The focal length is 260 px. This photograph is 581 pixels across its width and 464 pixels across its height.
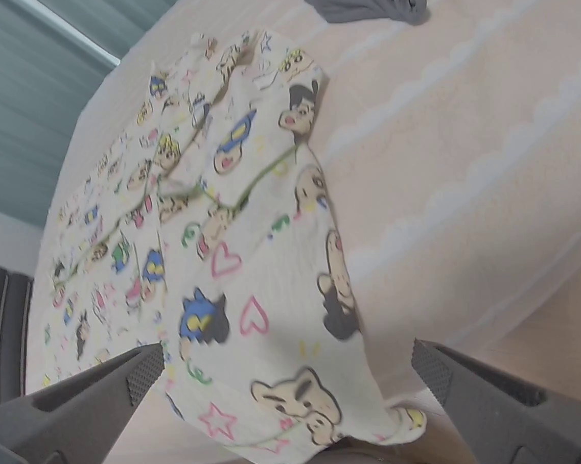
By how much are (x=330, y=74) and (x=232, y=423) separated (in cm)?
27.3

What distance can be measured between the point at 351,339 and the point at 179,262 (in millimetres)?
144

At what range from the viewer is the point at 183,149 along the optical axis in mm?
275

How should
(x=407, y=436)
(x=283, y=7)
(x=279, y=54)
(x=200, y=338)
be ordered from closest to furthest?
(x=407, y=436) < (x=200, y=338) < (x=279, y=54) < (x=283, y=7)

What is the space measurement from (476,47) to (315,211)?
0.553 ft

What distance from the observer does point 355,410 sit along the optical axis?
11.1cm

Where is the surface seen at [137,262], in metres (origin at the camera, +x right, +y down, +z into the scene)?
(-0.157, 0.033, 0.248)

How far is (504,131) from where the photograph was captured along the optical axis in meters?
0.119

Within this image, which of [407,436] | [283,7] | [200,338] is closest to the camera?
[407,436]

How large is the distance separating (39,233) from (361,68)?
279.6 cm

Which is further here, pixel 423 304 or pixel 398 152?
pixel 398 152

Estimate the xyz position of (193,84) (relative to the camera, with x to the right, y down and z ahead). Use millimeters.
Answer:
(-120, -183, 288)

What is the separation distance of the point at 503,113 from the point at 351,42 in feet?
0.490

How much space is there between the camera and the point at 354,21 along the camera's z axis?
215 millimetres

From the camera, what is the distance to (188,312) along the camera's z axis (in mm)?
176

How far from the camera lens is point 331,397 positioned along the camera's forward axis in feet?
0.382

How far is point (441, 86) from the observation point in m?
0.147

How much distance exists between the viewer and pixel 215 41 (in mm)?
371

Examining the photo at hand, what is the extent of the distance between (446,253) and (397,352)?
2.26 inches

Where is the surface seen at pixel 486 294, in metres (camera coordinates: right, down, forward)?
(0.103, 0.034, 0.119)

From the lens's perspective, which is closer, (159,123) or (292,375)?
(292,375)

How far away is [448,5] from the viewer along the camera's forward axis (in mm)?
161

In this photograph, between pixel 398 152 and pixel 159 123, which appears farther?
pixel 159 123
